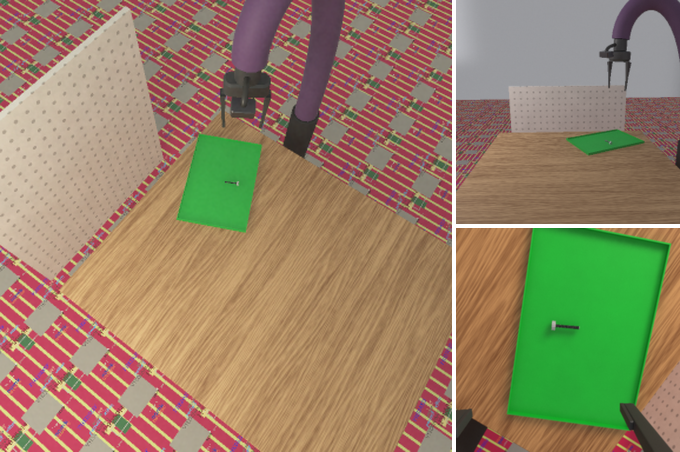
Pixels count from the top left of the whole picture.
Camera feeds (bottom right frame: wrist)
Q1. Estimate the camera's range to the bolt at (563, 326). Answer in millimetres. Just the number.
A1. 373

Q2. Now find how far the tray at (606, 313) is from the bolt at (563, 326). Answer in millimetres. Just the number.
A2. 69

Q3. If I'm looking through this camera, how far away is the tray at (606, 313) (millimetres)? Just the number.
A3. 381

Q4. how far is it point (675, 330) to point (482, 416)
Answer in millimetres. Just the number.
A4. 339

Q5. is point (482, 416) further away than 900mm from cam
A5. no

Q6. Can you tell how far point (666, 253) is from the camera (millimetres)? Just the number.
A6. 367

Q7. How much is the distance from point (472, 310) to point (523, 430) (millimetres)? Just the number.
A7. 209

